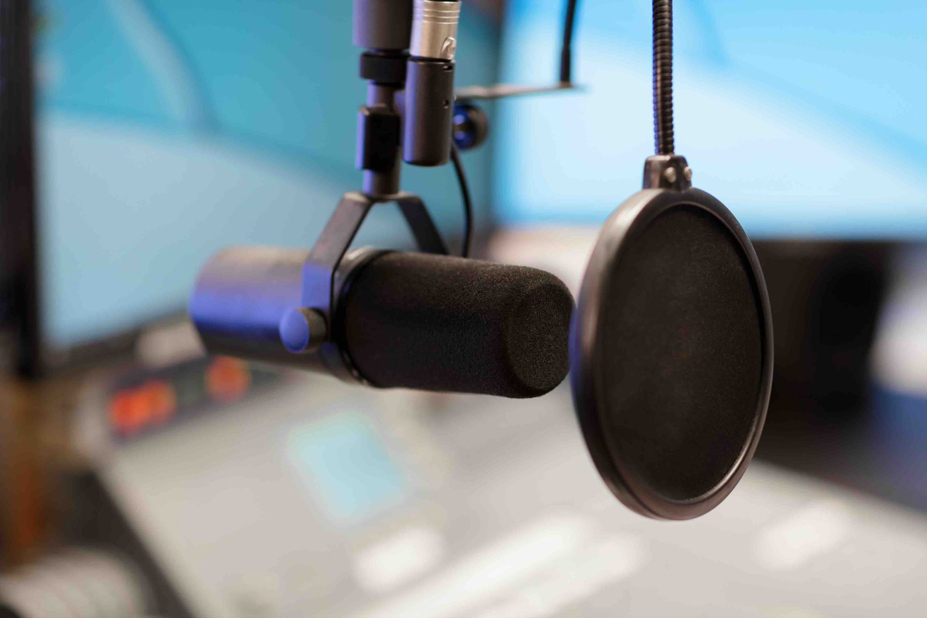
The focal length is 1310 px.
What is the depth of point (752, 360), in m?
0.59
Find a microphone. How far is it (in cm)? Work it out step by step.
Position in the image: (392, 320)
Edges: (192, 300), (568, 336)
Apparent size = √((568 - 192)² + (336 - 300)²) = 378 px
Actual size ≈ 19.2 cm
Distance = focal length · actual size / apparent size = 1310 · 19.2 / 378 = 66.5 cm
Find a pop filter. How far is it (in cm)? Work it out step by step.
Position in the image: (673, 352)
Edges: (670, 516), (676, 158)
Apparent size = √((676 - 670)² + (516 - 158)²) = 358 px
Actual size ≈ 15.1 cm
Distance = focal length · actual size / apparent size = 1310 · 15.1 / 358 = 55.3 cm
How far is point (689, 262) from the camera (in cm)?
55.9
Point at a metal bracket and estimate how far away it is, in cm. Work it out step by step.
Position in the image: (335, 257)
Edges: (294, 351), (398, 194)
Apparent size = √((398 - 294)² + (351 - 194)²) = 188 px
Actual size ≈ 10.0 cm
Distance = focal length · actual size / apparent size = 1310 · 10.0 / 188 = 69.7 cm
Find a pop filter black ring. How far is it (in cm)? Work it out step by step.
Position in the image: (592, 352)
Edges: (653, 191), (653, 516)
Apparent size = 516 - 191 = 325 px
Actual size ≈ 13.1 cm
Distance = focal length · actual size / apparent size = 1310 · 13.1 / 325 = 52.8 cm
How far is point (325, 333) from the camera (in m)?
0.68
